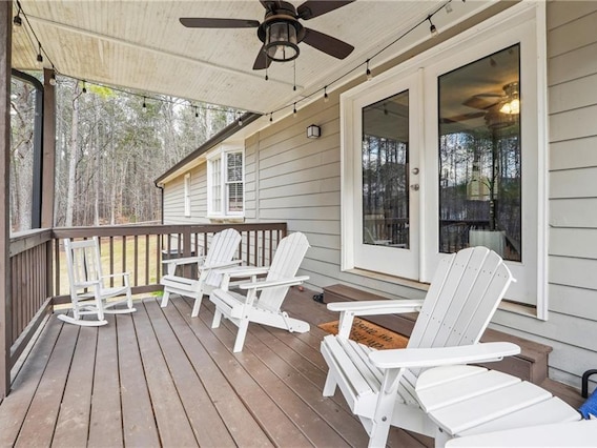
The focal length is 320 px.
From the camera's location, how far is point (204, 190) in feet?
30.8

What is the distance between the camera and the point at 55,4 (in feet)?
7.74

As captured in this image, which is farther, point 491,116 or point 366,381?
point 491,116

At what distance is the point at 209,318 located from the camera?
10.9 ft

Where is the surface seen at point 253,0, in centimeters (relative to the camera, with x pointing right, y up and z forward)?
(-33, 166, 235)

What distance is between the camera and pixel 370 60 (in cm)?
327

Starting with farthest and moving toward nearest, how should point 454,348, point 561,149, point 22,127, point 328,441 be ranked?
point 22,127, point 561,149, point 328,441, point 454,348

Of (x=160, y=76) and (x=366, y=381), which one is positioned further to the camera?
(x=160, y=76)

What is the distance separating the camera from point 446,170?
2.79m

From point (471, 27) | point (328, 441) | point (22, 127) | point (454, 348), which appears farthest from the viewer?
point (22, 127)

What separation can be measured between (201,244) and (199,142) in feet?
32.7

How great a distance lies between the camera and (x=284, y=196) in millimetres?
5098

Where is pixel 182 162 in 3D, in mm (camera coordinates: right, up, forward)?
(-3612, 1912, 9786)

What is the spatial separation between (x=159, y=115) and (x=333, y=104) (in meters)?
15.9

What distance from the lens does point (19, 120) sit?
21.4ft

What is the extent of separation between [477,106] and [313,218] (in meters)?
2.39

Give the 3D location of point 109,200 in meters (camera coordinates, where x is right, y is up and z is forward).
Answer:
(-10.18, 1.28, 16.92)

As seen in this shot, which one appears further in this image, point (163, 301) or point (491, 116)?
point (163, 301)

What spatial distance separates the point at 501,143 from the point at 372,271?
178 centimetres

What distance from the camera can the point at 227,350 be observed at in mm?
2509

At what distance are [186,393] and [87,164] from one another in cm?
1702

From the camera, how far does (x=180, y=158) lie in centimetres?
1785

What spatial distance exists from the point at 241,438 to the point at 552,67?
282 cm
